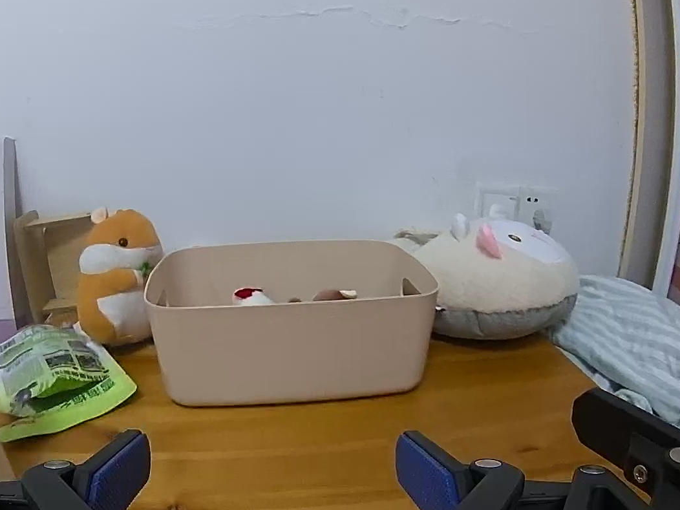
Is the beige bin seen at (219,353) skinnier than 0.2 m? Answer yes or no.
no
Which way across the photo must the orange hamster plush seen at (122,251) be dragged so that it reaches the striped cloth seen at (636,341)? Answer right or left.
right
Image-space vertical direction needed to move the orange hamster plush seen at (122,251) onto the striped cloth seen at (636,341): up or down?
down
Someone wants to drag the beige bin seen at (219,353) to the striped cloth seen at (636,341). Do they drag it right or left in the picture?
right
